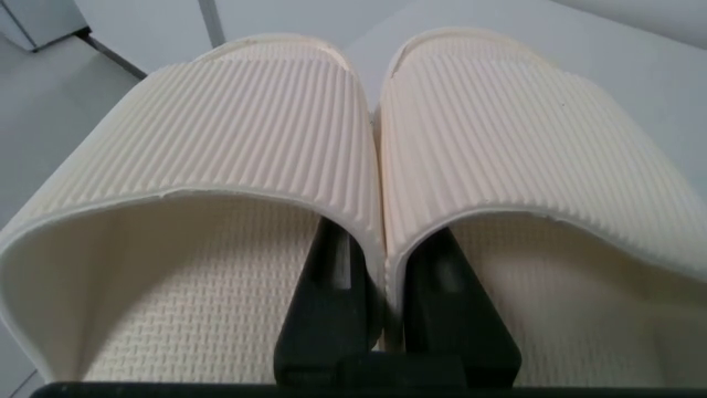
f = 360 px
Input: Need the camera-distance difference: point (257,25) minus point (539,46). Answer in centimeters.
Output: Point (257,25) is 29.7cm farther back.
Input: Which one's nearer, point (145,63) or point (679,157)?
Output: That's point (679,157).
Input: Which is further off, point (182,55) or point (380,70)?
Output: Point (182,55) is more distant.
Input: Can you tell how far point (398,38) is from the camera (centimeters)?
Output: Its depth is about 45.6cm.
